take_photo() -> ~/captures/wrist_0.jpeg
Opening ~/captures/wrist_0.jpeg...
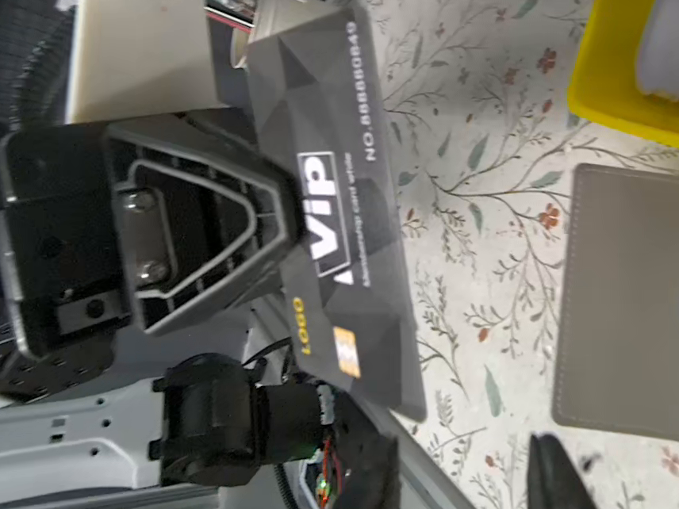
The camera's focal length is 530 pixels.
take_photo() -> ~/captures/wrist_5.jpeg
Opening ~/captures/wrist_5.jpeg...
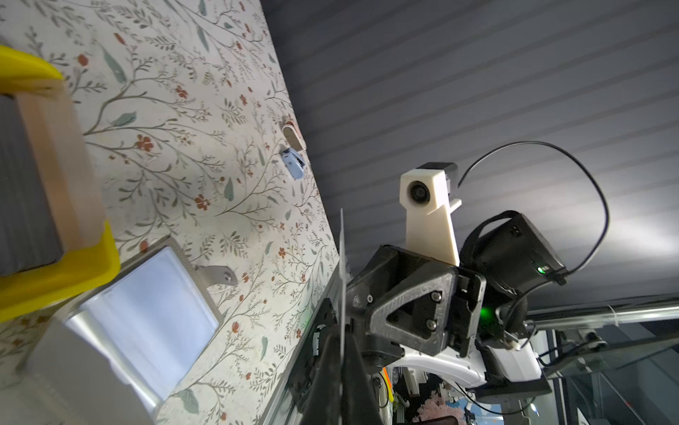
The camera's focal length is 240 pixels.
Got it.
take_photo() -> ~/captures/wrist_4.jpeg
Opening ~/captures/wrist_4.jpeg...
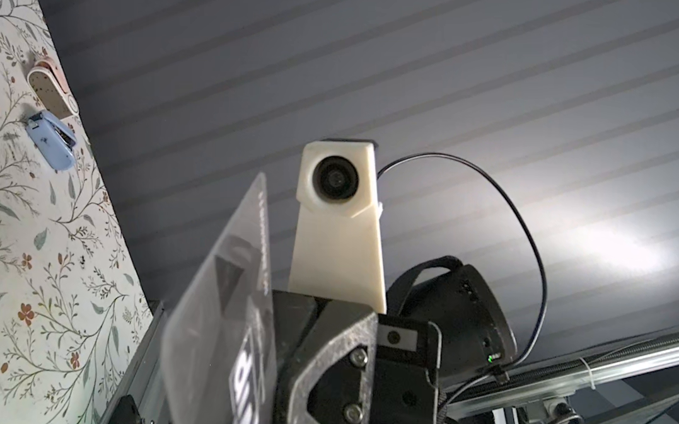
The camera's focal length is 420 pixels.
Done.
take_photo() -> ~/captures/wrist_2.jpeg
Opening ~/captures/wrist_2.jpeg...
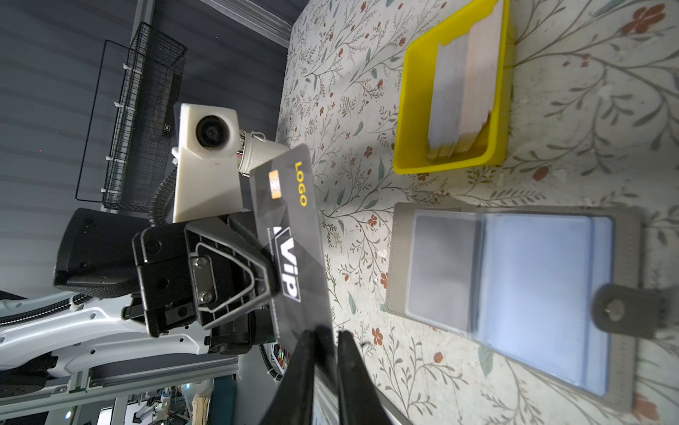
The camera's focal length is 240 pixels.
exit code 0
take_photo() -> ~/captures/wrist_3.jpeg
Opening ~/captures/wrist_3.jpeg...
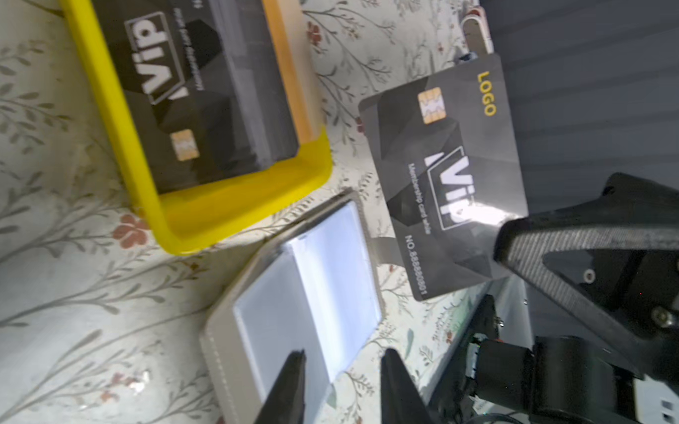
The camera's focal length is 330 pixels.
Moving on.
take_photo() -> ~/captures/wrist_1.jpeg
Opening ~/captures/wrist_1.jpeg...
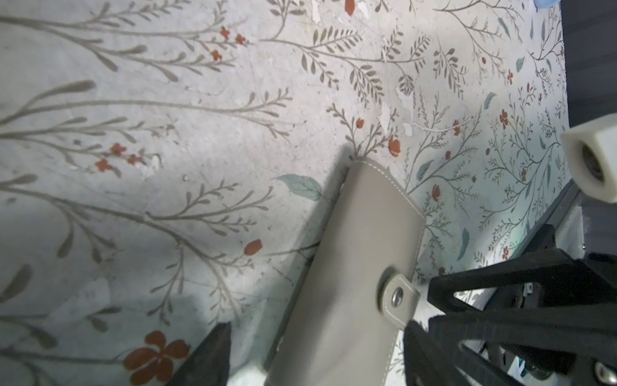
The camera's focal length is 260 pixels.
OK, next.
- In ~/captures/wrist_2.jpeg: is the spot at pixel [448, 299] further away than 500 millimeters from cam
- No.
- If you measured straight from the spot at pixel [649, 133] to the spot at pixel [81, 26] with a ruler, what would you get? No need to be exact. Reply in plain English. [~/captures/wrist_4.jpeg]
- About 815 millimeters apart.
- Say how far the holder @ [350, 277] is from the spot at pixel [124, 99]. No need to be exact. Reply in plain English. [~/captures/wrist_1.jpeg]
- The distance is about 108 millimeters.
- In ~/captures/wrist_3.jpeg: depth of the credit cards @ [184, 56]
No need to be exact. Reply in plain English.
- The depth is 126 millimeters.
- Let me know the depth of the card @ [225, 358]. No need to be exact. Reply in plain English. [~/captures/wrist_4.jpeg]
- Approximately 75 millimeters.
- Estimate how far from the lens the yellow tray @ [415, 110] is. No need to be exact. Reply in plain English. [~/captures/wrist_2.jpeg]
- Close to 252 millimeters.
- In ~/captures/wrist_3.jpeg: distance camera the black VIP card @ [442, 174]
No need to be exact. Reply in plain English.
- It's about 130 millimeters away.
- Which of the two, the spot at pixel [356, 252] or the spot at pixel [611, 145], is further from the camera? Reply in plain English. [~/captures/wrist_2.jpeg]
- The farther one is the spot at pixel [356, 252].
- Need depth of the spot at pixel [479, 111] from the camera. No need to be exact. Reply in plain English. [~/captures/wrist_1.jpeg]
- Somewhere near 233 millimeters.
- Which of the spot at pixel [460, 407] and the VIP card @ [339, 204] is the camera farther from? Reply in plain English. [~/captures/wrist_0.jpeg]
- It would be the spot at pixel [460, 407].
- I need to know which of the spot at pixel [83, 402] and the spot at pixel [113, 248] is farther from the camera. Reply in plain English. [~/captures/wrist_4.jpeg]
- the spot at pixel [113, 248]
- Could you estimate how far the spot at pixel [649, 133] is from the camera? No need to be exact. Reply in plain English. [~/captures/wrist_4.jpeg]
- Maybe 713 millimeters.
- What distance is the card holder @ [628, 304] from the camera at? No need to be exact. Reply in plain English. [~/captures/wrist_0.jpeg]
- Approximately 212 millimeters.
